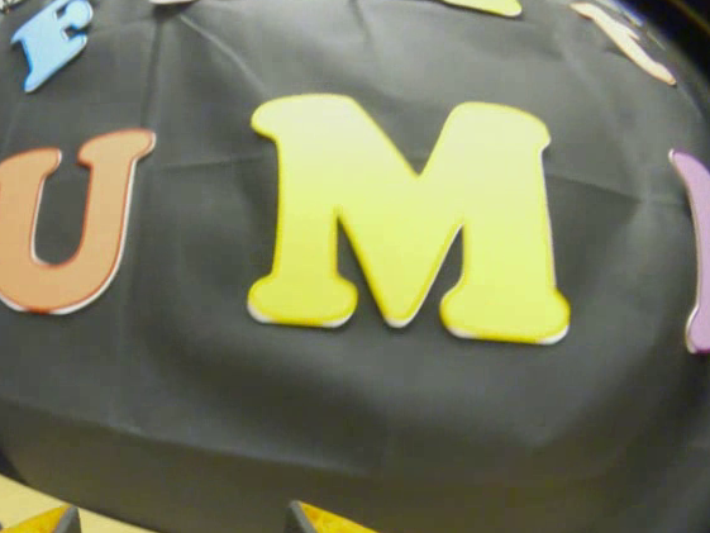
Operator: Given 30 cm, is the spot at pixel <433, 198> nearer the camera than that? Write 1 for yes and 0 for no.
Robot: 0
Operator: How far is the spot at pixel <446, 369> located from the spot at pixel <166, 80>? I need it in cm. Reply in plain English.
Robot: The segment joining the spot at pixel <446, 369> and the spot at pixel <166, 80> has a length of 55.4 cm.
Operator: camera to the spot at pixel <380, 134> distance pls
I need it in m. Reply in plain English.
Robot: The distance between the lens and the spot at pixel <380, 134> is 0.464 m.
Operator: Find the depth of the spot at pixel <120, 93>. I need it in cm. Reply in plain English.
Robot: Looking through the camera, the spot at pixel <120, 93> is about 49.5 cm away.
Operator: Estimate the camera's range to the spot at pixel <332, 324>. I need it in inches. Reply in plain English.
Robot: The camera sees the spot at pixel <332, 324> at a depth of 16.5 in.
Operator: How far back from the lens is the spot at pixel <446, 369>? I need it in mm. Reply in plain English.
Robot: Measured from the camera, the spot at pixel <446, 369> is 404 mm away.
